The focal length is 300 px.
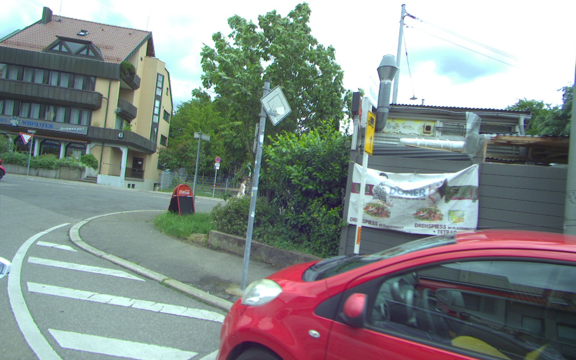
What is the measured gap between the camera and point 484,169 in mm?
4120

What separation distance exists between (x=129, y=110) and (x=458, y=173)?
2958 centimetres

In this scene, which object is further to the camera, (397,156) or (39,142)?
(39,142)

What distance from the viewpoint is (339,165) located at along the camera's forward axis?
18.2 feet

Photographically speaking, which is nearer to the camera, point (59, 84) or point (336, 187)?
point (336, 187)

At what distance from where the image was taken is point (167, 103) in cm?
3546

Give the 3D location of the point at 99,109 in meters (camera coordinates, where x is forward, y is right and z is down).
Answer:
(25.50, -16.39, -6.56)

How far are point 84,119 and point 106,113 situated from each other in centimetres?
205

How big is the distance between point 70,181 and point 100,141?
16.0 ft

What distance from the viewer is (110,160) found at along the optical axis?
25.9 meters

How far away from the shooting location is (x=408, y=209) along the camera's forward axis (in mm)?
4459

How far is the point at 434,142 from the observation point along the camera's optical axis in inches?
243

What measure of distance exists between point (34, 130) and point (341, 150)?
29126 mm

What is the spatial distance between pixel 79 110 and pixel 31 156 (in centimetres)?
549

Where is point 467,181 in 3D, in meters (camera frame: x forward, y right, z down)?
(4.21, 2.53, -0.10)

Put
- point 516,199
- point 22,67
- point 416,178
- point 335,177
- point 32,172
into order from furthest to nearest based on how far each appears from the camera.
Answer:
point 22,67, point 32,172, point 335,177, point 416,178, point 516,199

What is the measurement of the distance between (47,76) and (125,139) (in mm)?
8285

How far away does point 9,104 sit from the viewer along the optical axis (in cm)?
2510

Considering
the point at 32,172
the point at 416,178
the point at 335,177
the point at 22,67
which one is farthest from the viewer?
the point at 22,67

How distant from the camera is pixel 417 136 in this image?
21.4 ft

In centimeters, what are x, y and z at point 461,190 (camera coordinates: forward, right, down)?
(416, 242, 3)

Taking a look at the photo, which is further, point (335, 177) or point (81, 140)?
point (81, 140)

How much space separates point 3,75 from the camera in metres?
25.2
